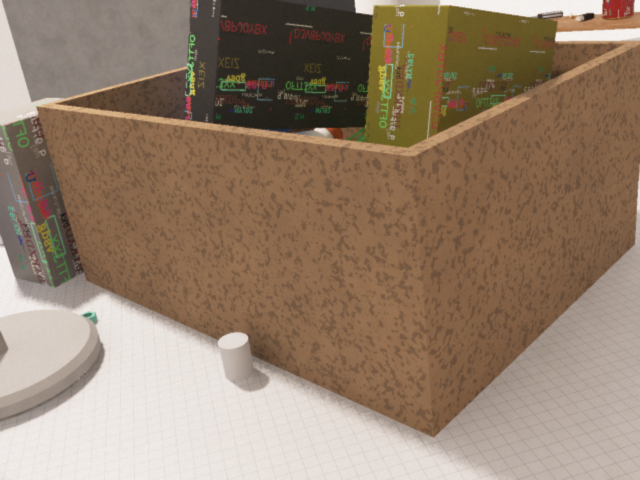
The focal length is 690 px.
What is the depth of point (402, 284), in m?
0.372
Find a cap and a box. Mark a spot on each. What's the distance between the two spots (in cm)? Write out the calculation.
Cap: at (236, 356), depth: about 47.1 cm
Box: at (448, 67), depth: about 43.4 cm
Offset across the image: about 23.2 cm
Depth offset = 47.1 - 43.4 = 3.7 cm
Total distance = sqrt(offset across the image^2 + depth offset^2) = sqrt(23.2^2 + 3.7^2) = 23.5 cm
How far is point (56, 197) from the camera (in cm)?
64.9
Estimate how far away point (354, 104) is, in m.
0.593
